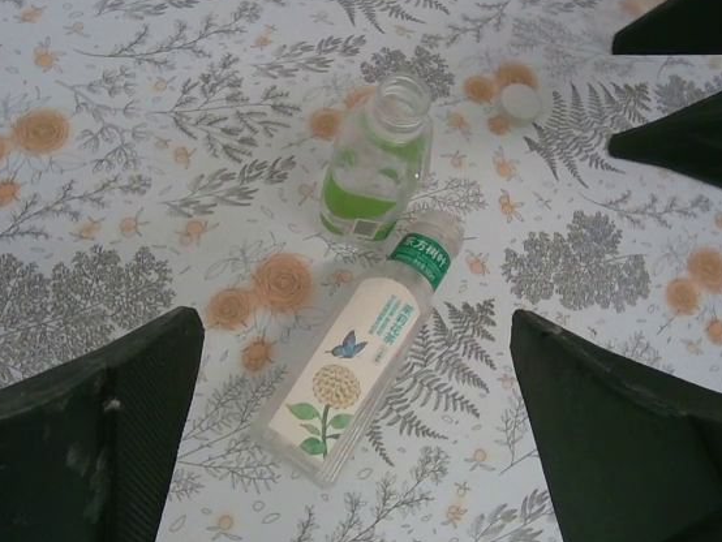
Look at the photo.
Operator: Turn this photo 90° to the right: does the small pale round cap at x=521, y=98 end up above or below the flower-and-butterfly label at x=335, y=390?
Robot: below
Operator: As the camera sees it, on which side, left or right, is the small pale round cap at x=521, y=98 free to be touched without a sideways swipe also catching the flower-and-butterfly label at x=335, y=390?
Robot: right
